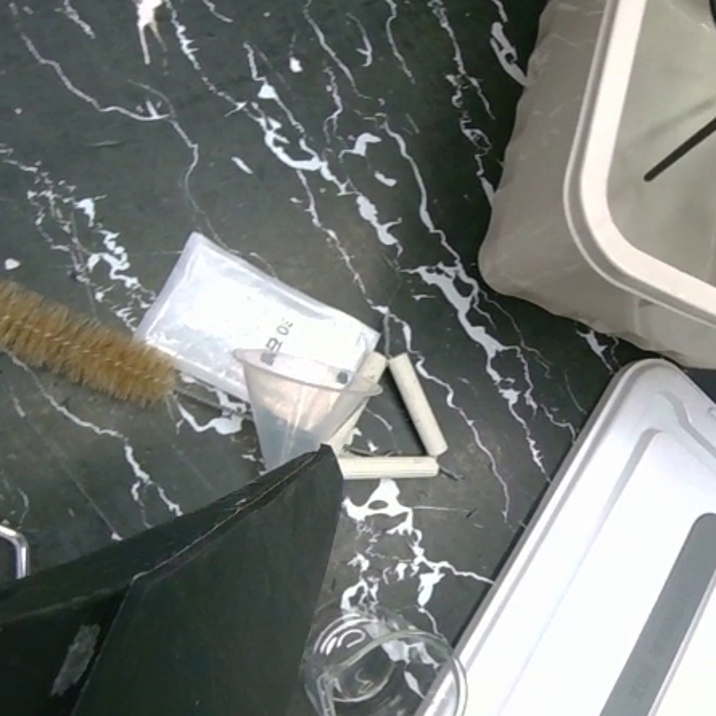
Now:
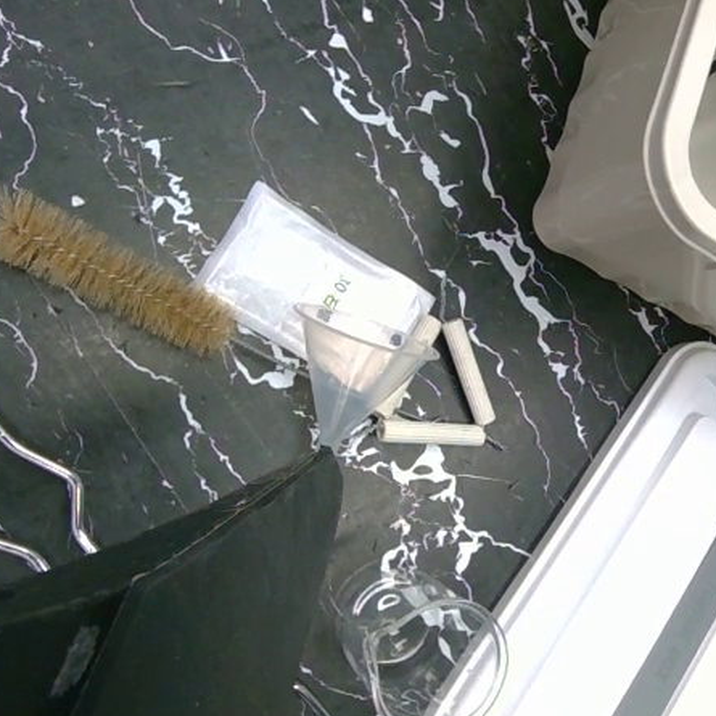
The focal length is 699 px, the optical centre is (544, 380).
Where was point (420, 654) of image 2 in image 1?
[386, 690]
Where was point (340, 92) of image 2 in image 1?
[272, 141]
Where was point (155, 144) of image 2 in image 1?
[88, 203]
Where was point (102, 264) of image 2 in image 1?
[36, 324]
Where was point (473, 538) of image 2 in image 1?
[434, 569]
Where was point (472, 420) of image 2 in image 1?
[424, 452]
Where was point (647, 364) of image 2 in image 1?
[599, 384]
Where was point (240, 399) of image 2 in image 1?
[187, 447]
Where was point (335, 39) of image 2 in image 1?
[264, 90]
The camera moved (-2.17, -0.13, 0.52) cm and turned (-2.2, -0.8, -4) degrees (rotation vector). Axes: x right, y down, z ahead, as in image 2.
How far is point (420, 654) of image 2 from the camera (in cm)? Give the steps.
In image 1: (386, 690)
Lens distortion: small
Without the rotation = (386, 690) rotated by (2.2, 0.8, 4) degrees = (379, 646)
Parallax in x = 379 - 420 = -41 px
Pixels from centre = 379 - 544 = -165 px
Depth = (focal length * move right - pixels from centre * move ahead) / parallax = (699 * (-2.17) - (-165) * 0.52) / (-41) = (-1516.83 - (-85.8)) / (-41) = -1431.03 / (-41) = 34.9 cm
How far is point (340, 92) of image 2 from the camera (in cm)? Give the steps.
In image 1: (272, 141)
Lens distortion: small
Without the rotation = (272, 141) rotated by (2.2, 0.8, 4) degrees = (298, 94)
Parallax in x = 298 - 340 = -42 px
Pixels from centre = 298 - 544 = -246 px
Depth = (focal length * move right - pixels from centre * move ahead) / parallax = (699 * (-2.17) - (-246) * 0.52) / (-42) = (-1516.83 - (-127.92)) / (-42) = -1388.91 / (-42) = 33.1 cm
